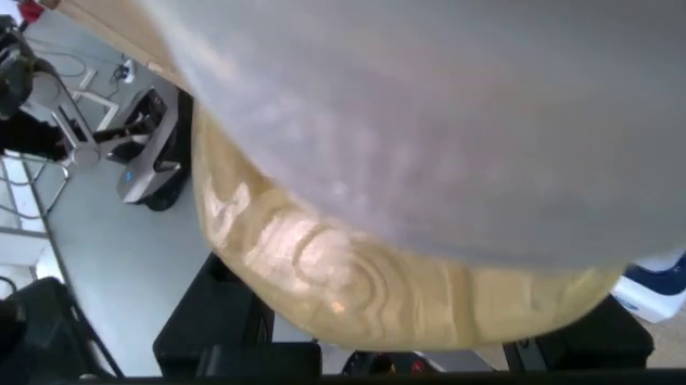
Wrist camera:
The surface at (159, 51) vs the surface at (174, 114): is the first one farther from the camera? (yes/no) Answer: no
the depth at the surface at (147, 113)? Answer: 4.5 feet.
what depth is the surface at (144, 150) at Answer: Around 4.4 feet.
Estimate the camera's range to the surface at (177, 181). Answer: I'd estimate 4.8 feet.
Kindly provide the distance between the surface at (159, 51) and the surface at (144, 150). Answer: My estimate is 2.9 feet.
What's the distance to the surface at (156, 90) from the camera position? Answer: Roughly 4.6 feet from the viewpoint.
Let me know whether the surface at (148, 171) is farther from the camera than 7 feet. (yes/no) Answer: no
